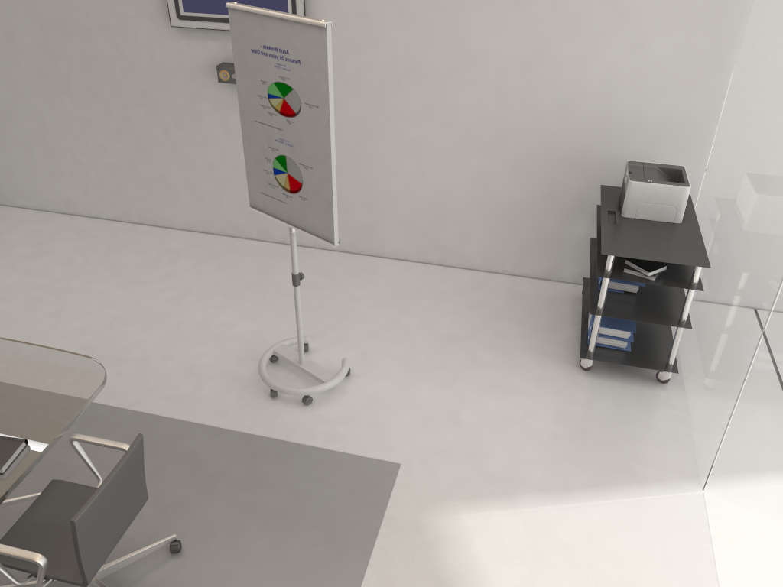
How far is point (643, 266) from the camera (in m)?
3.818
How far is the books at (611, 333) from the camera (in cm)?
430.7
